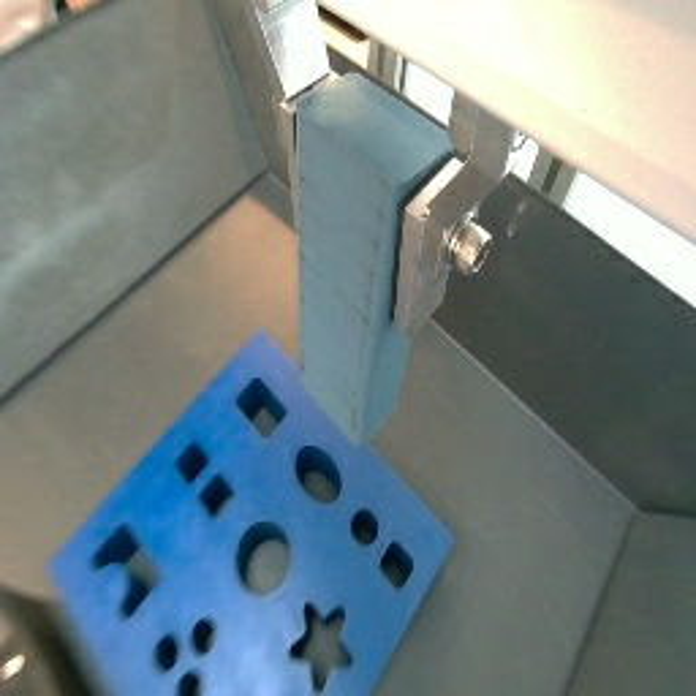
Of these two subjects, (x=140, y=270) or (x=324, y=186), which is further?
(x=140, y=270)

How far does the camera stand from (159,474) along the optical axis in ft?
1.166

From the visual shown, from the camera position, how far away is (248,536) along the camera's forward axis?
34.8 cm

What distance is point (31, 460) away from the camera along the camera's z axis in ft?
1.340

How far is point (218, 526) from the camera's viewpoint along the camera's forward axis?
0.338 m

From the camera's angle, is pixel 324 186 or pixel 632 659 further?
pixel 632 659

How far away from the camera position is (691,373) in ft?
1.053

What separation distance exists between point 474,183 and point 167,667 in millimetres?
333

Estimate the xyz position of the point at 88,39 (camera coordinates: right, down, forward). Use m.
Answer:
(-0.272, -0.250, 0.454)

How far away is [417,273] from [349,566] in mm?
257

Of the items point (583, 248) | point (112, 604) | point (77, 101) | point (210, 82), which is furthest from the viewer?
point (210, 82)

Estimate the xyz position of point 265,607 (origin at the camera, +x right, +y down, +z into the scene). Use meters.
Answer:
(-0.056, 0.146, 0.315)

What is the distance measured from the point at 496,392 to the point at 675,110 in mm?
409

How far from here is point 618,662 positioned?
1.068 ft

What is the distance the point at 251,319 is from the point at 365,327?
36.0 cm

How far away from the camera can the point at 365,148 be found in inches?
4.32

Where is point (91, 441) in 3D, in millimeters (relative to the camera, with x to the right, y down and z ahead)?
(-247, 70, 417)

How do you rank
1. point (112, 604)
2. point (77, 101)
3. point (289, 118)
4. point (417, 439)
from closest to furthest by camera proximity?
1. point (289, 118)
2. point (112, 604)
3. point (417, 439)
4. point (77, 101)

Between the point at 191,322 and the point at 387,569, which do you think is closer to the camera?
the point at 387,569

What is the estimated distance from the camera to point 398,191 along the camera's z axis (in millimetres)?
106

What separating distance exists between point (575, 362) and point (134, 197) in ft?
1.593

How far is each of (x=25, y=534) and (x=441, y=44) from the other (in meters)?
0.460

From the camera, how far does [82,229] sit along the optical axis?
1.514 ft
